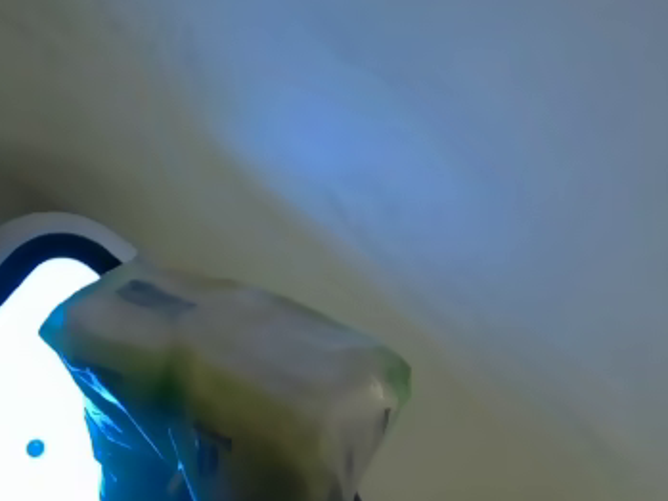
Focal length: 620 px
The spot at pixel (397, 230) appears at a camera distance of 187 millimetres.
The spot at pixel (506, 100) is at a depth of 163 millimetres.
The range from the camera to the spot at pixel (584, 350) is 193 millimetres.
The distance between the lens and the spot at pixel (578, 261) is 179 millimetres.
Measured from the camera, the spot at pixel (466, 81) is 163 millimetres away.
The distance between the lens and the spot at pixel (571, 94) is 158 millimetres.
